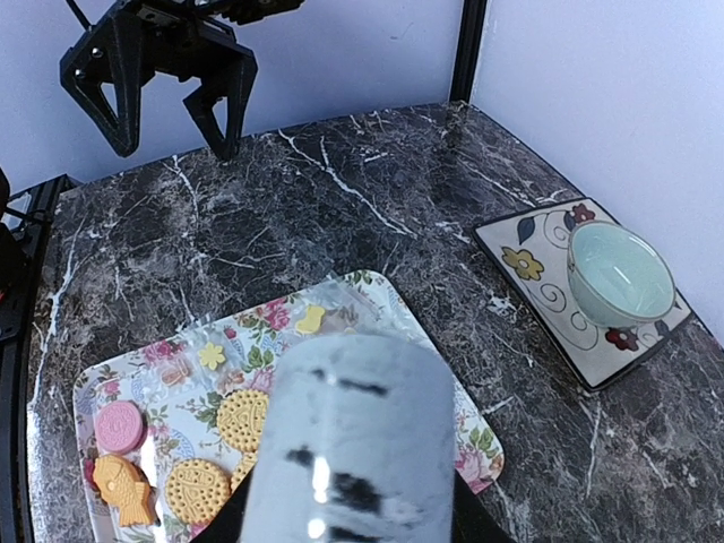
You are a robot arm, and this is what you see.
To head to the floral tray at (179, 402), should the round cookie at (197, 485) move down or up in the image?
up
In the frame, are the jaws right or left of the round cookie?
right
Which way do we move the floral tray at (179, 402) to line it up with the gripper, right or left in the photo?
right
Along the gripper's pointing axis, does a displacement of 6 cm bring the fingertips beyond the plane level with the floral tray at (179, 402)?
no
